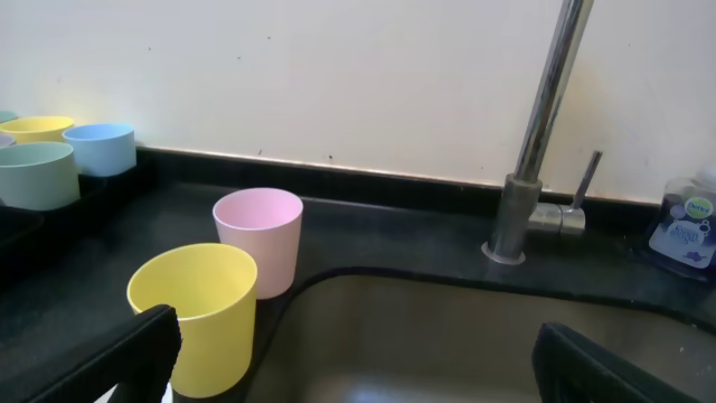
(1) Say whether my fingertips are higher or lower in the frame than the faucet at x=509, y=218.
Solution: lower
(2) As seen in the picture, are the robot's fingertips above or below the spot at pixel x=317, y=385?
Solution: above
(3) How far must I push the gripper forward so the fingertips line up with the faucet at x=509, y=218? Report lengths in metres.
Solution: 0.267 metres
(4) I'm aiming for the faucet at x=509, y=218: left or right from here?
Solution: right
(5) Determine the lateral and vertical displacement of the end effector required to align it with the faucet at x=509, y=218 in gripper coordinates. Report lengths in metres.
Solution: right: 0.157 metres, then down: 0.120 metres
